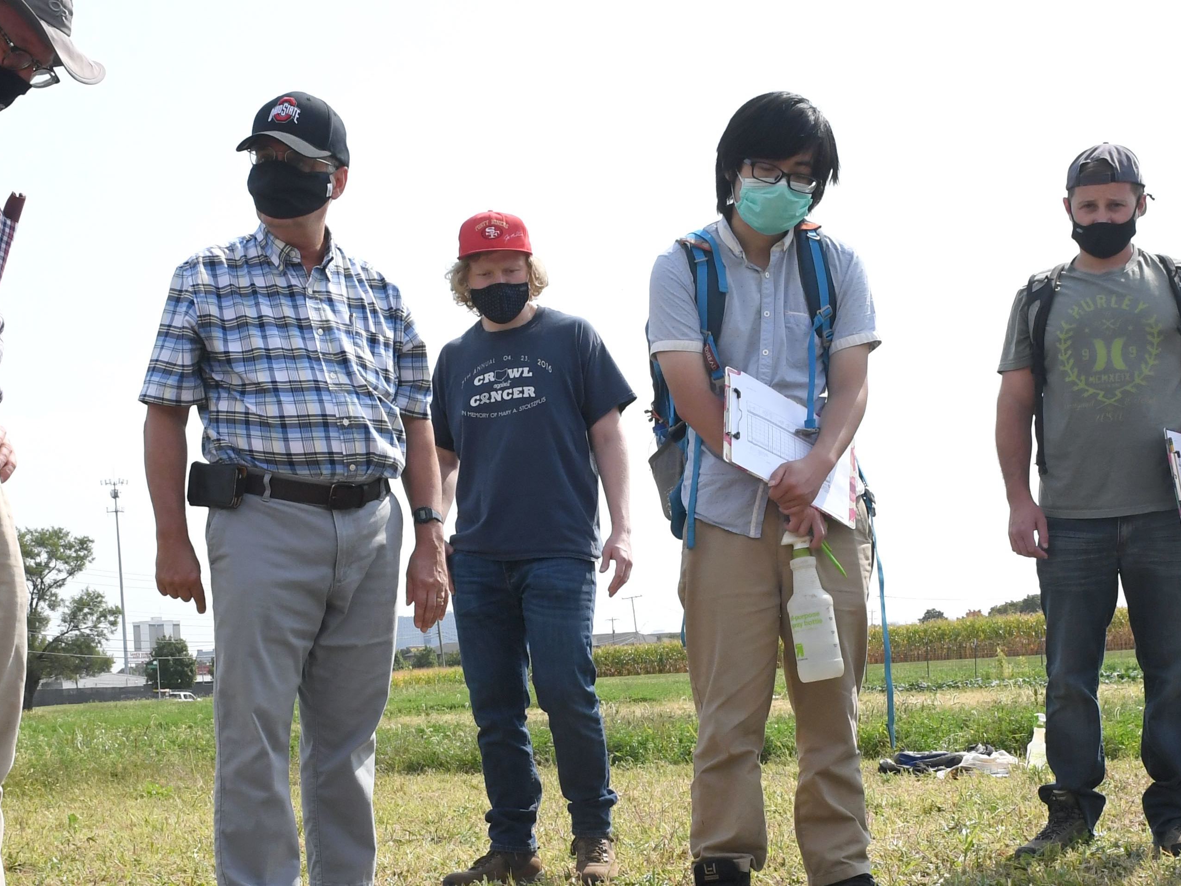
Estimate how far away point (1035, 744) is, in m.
7.137
